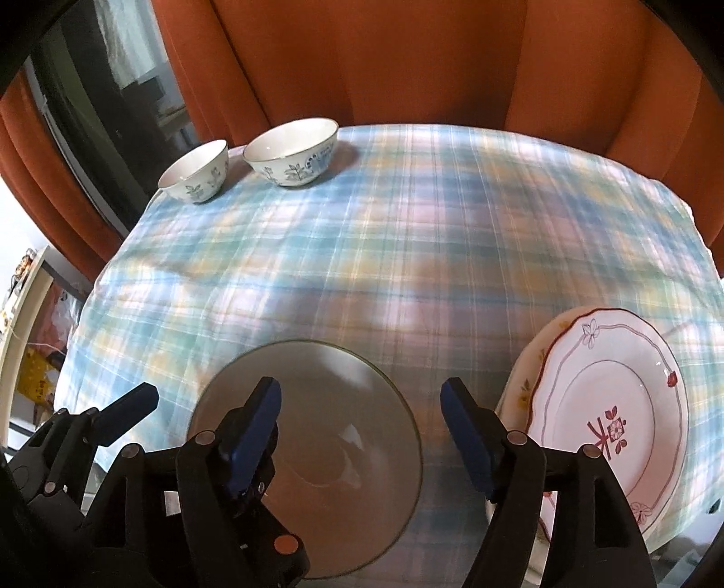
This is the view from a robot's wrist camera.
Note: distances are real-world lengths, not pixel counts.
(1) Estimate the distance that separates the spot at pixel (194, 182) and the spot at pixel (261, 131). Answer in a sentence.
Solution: The real-world distance between the spot at pixel (194, 182) and the spot at pixel (261, 131) is approximately 0.214 m.
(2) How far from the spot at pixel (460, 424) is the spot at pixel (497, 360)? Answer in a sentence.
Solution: The Euclidean distance from the spot at pixel (497, 360) to the spot at pixel (460, 424) measures 0.129 m.
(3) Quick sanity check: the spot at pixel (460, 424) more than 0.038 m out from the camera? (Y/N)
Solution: Y
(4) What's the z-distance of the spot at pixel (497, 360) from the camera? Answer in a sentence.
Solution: The camera is separated from the spot at pixel (497, 360) by 0.196 m.
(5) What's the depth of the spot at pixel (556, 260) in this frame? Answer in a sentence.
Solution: The z-distance from the camera to the spot at pixel (556, 260) is 0.234 m.
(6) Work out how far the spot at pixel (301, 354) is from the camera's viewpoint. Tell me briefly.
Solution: The depth of the spot at pixel (301, 354) is 0.152 m.
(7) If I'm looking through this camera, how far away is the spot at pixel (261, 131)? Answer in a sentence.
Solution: The spot at pixel (261, 131) lies at roughly 0.434 m from the camera.
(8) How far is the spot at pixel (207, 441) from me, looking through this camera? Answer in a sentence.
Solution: The spot at pixel (207, 441) appears at a camera distance of 0.071 m.
